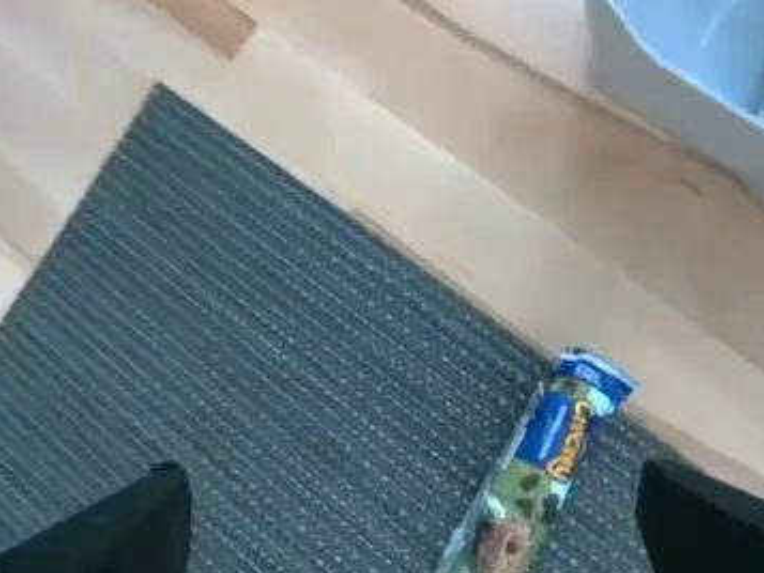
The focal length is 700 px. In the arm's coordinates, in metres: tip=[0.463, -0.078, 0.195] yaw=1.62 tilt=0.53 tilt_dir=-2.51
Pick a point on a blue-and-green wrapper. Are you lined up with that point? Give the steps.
Blue-and-green wrapper: pixel (497, 537)
Going straight down, the gripper lands at: (530, 457)
Error right in the picture ≈ -0.014 m
Error up in the picture ≈ -0.032 m
Picture right, in the arm's axes = (cos(yaw), sin(yaw)) = (cos(1.62), sin(1.62)) = (-0.049, 0.999)
Picture up, in the arm's axes = (-sin(yaw), cos(yaw)) = (-0.999, -0.049)
Move = error right × picture right + error up × picture up = -0.014 × (-0.049, 0.999) + (-0.032) × (-0.999, -0.049) = (0.033, -0.012) m
Target = tip + move = (0.463, -0.078) + (0.033, -0.012) = (0.496, -0.090) m
Distance to move = √(0.033² + (-0.012)²) = 0.035 m
Lined up (within 0.02 m)? 0.035 ≥ 0.02, so no
